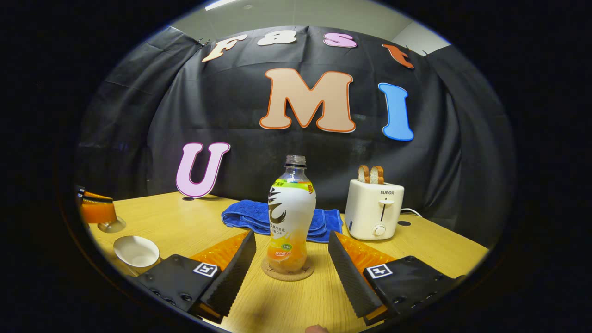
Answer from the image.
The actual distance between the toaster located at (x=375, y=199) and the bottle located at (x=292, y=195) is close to 23.5 cm.
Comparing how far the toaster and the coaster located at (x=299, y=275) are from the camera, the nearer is the coaster.
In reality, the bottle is 5.7 cm wide.
